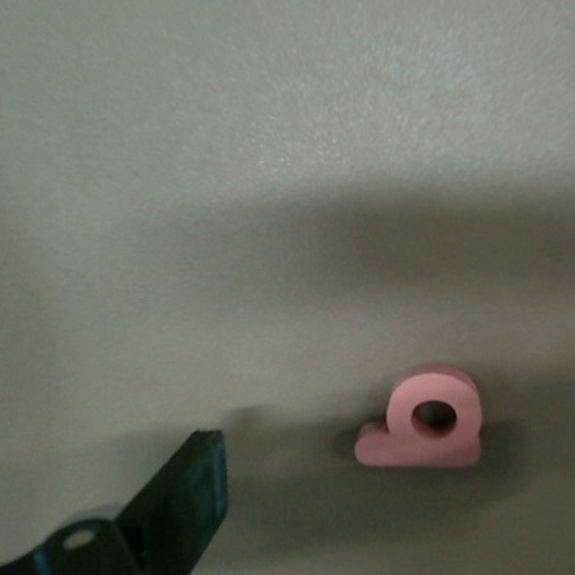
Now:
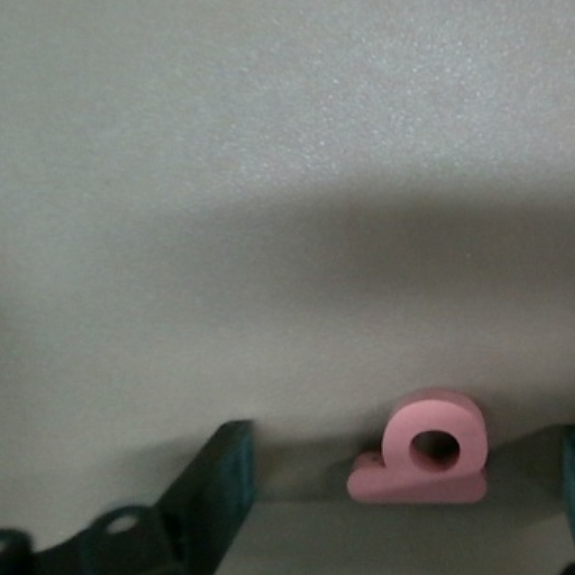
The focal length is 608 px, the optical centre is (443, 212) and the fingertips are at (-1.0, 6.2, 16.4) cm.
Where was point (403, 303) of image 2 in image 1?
[407, 287]
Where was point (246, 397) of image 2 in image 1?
[261, 371]
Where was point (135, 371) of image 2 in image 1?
[159, 347]
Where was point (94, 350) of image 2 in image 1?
[122, 328]
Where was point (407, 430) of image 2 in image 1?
[408, 401]
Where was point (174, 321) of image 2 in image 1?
[196, 301]
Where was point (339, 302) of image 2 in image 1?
[348, 285]
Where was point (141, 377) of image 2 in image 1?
[165, 353]
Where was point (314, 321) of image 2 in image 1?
[325, 302]
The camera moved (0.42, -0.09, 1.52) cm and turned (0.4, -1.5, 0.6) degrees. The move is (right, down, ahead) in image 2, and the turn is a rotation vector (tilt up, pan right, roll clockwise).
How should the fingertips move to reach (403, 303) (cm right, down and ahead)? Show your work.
Same point in image 1: (407, 287)
Lens distortion: small
Without the rotation = (407, 287) rotated by (-0.4, 1.5, -0.6) degrees = (424, 292)
Shift in x = 424 - 403 = 21 px
Pixels from centre = 424 - 443 = -19 px
Depth = (focal length × move right - pixels from centre × move ahead) / shift = (608 × 0.42 - (-19) × 1.52) / 21 = (255.36 - (-28.88)) / 21 = 284.24 / 21 = 13.5 cm
Right of the camera = (x - centre x) × depth / focal length = (403 - 443) × 13.5 / 608 = -0.9 cm
Down from the camera = (y - centre y) × depth / focal length = (303 - 212) × 13.5 / 608 = 2.0 cm
From the fingertips = (right, down, depth) - fingertips = (-0.9, 2.0, 13.5) - (-1.0, 6.2, 16.4) = (0.1, -4.2, -2.9) cm
Would closing now pinch that exact spot? no
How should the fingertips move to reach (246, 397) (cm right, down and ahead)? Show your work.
Same point in image 1: (261, 371)
Lens distortion: small
Without the rotation = (261, 371) rotated by (-0.4, 1.5, -0.6) degrees = (280, 376)
Shift in x = 280 - 246 = 34 px
Pixels from centre = 280 - 443 = -163 px
Depth = (focal length × move right - pixels from centre × move ahead) / shift = (608 × 0.42 - (-163) × 1.52) / 34 = (255.36 - (-247.76)) / 34 = 503.12 / 34 = 14.8 cm
Right of the camera = (x - centre x) × depth / focal length = (246 - 443) × 14.8 / 608 = -4.8 cm
Down from the camera = (y - centre y) × depth / focal length = (397 - 212) × 14.8 / 608 = 4.5 cm
From the fingertips = (right, down, depth) - fingertips = (-4.8, 4.5, 14.8) - (-1.0, 6.2, 16.4) = (-3.8, -1.7, -1.6) cm
Would closing now pinch that exact spot? no
